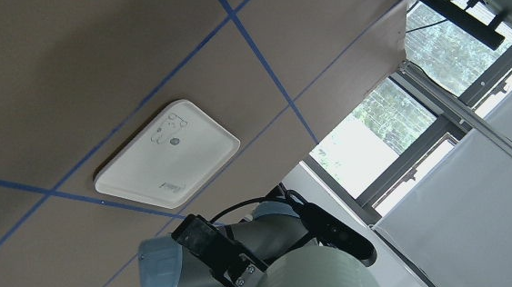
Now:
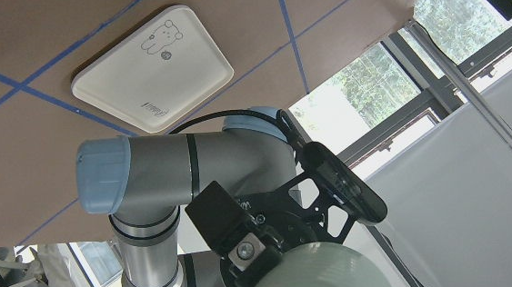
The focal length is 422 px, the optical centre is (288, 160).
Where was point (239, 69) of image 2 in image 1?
[245, 138]
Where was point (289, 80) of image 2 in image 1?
[296, 136]
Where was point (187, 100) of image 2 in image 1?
[201, 173]
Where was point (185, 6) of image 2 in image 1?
[184, 100]
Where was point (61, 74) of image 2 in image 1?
[84, 175]
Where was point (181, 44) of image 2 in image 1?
[186, 129]
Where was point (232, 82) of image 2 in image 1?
[240, 150]
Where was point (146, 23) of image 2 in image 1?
[152, 119]
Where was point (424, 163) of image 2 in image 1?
[450, 188]
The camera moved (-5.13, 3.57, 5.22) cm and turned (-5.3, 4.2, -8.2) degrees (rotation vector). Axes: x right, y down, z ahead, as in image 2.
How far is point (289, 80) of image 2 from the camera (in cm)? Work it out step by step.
Same point in image 1: (296, 136)
Lens distortion: small
Corrected for the turn = (296, 136) rotated by (5.3, -4.2, 8.2) degrees = (271, 96)
Parallax in x = 271 - 289 = -18 px
Pixels from centre = 271 - 288 = -17 px
Depth = (focal length * move right - pixels from centre * move ahead) / parallax = (422 * (-5.13) - (-17) * 5.22) / (-18) = (-2164.86 - (-88.74)) / (-18) = -2076.12 / (-18) = 115.3 cm
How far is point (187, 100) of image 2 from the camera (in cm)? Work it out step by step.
Same point in image 1: (201, 173)
Lens distortion: small
Corrected for the turn = (201, 173) rotated by (5.3, -4.2, 8.2) degrees = (170, 119)
Parallax in y = 119 - 100 = 19 px
Pixels from centre = 119 - 160 = -41 px
Depth = (focal length * move down - pixels from centre * move ahead) / parallax = (422 * 3.57 - (-41) * 5.22) / 19 = (1506.54 - (-214.02)) / 19 = 1720.56 / 19 = 90.6 cm
